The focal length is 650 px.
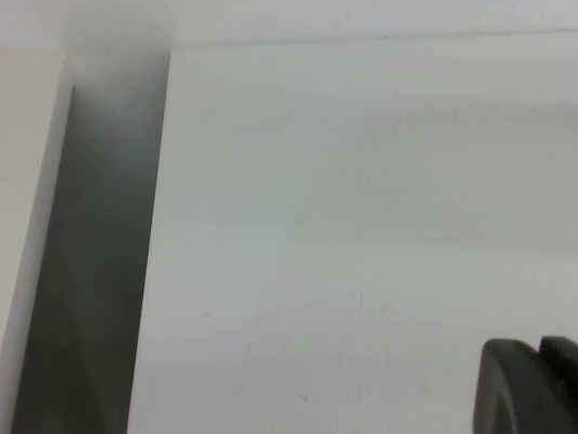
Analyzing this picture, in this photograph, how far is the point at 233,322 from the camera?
0.343 metres

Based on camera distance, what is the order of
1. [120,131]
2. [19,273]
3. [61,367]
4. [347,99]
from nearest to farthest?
[19,273] < [347,99] < [120,131] < [61,367]

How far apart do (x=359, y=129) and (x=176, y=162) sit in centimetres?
13.5

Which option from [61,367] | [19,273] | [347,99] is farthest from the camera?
[61,367]

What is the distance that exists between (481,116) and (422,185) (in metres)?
0.102

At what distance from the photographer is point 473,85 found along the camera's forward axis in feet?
1.750

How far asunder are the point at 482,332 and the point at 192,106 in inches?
11.21

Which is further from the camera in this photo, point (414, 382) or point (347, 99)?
point (347, 99)

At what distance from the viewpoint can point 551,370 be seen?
97 mm

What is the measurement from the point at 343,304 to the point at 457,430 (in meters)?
0.088

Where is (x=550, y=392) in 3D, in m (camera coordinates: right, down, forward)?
(0.036, 0.024, 0.091)

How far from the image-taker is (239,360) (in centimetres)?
32.4

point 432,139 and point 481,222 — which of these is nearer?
point 481,222

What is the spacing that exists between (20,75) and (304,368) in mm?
383

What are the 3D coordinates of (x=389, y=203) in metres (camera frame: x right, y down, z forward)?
(0.063, -0.008, 0.416)

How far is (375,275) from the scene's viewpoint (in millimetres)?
368

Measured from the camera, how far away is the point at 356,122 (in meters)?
0.491

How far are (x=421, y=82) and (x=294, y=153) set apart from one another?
0.475ft

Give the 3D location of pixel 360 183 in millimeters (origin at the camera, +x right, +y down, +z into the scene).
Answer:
(47, -22, 433)

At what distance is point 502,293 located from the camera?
35.7 cm

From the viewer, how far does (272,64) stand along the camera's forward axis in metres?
0.562

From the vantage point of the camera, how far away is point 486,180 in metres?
0.434

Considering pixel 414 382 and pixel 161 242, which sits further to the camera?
pixel 161 242
